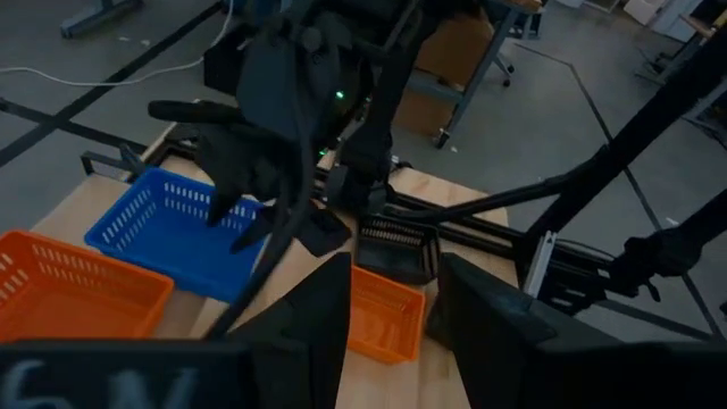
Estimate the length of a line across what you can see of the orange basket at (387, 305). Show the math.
True size: about 12.1 cm
Opposite edges: (383, 361), (389, 280)
Apparent size = sqrt((389 - 383)^2 + (361 - 280)^2) = 81 px
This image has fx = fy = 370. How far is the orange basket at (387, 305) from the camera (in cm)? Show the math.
Depth = focal length * true size / apparent size = 370 * 12.1 / 81 = 55.3 cm
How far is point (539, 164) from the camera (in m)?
2.78
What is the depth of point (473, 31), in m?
2.08
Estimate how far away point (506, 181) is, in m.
2.50
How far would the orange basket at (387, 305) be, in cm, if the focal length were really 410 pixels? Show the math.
Depth = focal length * true size / apparent size = 410 * 12.1 / 81 = 61.2 cm
